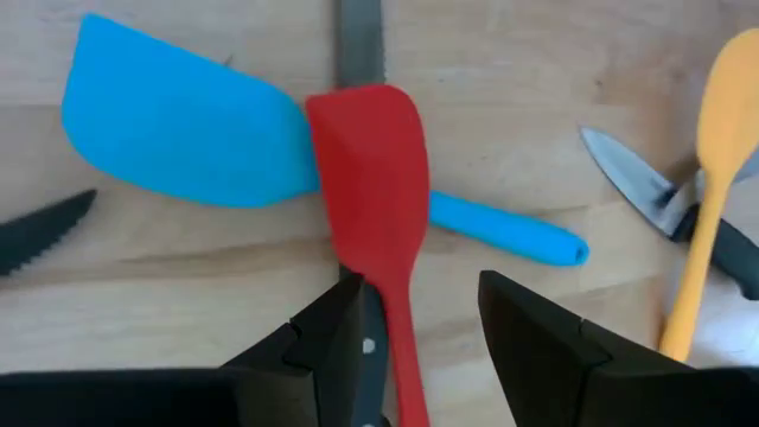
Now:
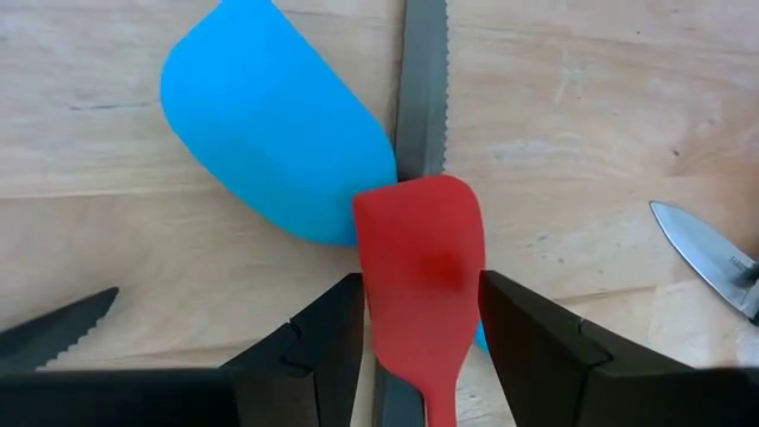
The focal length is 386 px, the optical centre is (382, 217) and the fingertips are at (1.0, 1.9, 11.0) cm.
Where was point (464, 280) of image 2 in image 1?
[412, 185]
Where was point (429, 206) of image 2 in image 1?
[374, 111]
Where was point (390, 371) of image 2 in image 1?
[350, 270]
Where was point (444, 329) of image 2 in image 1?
[395, 228]
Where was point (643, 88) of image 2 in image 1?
[567, 22]
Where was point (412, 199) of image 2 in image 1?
[359, 106]
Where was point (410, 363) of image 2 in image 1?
[367, 260]
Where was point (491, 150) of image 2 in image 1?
[433, 74]
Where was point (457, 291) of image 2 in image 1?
[406, 193]
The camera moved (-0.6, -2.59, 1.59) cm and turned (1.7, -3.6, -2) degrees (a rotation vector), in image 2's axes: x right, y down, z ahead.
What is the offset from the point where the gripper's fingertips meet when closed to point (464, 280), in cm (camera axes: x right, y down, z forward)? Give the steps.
In image 1: (412, 185)
Lens distortion: small
Without the rotation = (412, 185) rotated by (-1.7, 3.6, 2) degrees = (437, 198)
Disparity in y = 198 - 280 = -82 px
Pixels from centre = 198 - 217 = -19 px
Depth = (focal length × move down - pixels from centre × move ahead) / disparity = (386 × (-2.59) - (-19) × 1.59) / (-82) = (-999.74 - (-30.21)) / (-82) = -969.53 / (-82) = 11.8 cm
Right of the camera = (x - centre x) × depth / focal length = (464 - 382) × 11.8 / 386 = 2.5 cm
Down from the camera = (y - centre y) × depth / focal length = (280 - 217) × 11.8 / 386 = 1.9 cm
From the fingertips = (right, down, depth) - fingertips = (2.5, 1.9, 11.8) - (1.0, 1.9, 11.0) = (1.5, 0.0, 0.8) cm
Between the fingers? maybe
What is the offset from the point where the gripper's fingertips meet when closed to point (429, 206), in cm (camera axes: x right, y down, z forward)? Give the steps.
In image 1: (374, 111)
Lens distortion: small
Without the rotation = (374, 111) rotated by (-1.7, 3.6, 2) degrees = (402, 123)
Disparity in y = 123 - 206 = -83 px
Pixels from centre = 123 - 217 = -94 px
Depth = (focal length × move down - pixels from centre × move ahead) / disparity = (386 × (-2.59) - (-94) × 1.59) / (-83) = (-999.74 - (-149.46)) / (-83) = -850.28 / (-83) = 10.2 cm
Right of the camera = (x - centre x) × depth / focal length = (429 - 382) × 10.2 / 386 = 1.2 cm
Down from the camera = (y - centre y) × depth / focal length = (206 - 217) × 10.2 / 386 = -0.3 cm
From the fingertips = (right, down, depth) - fingertips = (1.2, -0.3, 10.2) - (1.0, 1.9, 11.0) = (0.2, -2.2, -0.8) cm
Between the fingers? no
